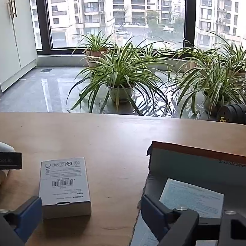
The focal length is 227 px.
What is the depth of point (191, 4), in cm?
131.2
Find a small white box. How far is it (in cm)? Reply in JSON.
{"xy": [65, 186], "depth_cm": 25.0}
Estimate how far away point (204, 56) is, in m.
1.10
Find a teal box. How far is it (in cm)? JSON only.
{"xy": [193, 196], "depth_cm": 21.3}
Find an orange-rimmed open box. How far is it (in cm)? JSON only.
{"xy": [229, 166], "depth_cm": 23.9}
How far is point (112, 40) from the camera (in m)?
1.63
